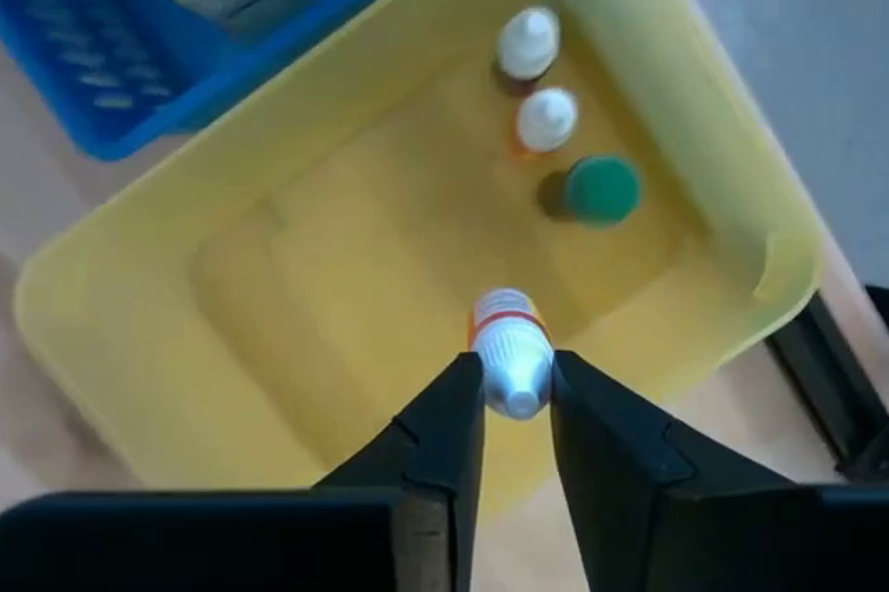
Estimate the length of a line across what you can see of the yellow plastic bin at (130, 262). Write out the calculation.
Real size ≈ 18.8 cm
Edge pixels: (128, 465), (730, 63)
Size in pixels = √((730 - 128)² + (465 - 63)²) = 724 px
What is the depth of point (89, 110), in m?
0.14
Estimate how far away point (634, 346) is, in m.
0.21
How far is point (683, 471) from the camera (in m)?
0.06
